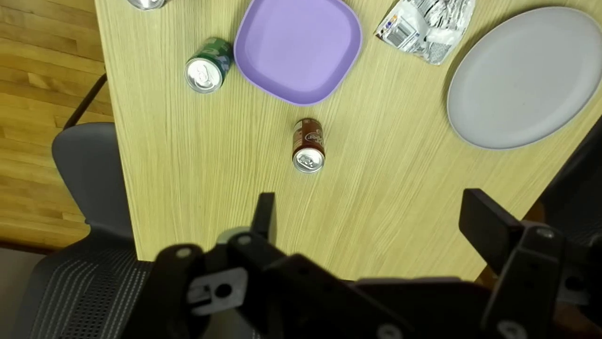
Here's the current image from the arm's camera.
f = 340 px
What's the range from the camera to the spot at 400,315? Depth: 8 centimeters.
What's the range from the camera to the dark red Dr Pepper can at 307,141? Depth: 58 centimeters.
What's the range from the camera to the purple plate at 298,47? Depth: 57 centimeters.
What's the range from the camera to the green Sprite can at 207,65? Depth: 49 centimeters.
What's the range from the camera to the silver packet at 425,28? Depth: 52 centimeters.
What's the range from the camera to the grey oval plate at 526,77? Depth: 59 centimeters.
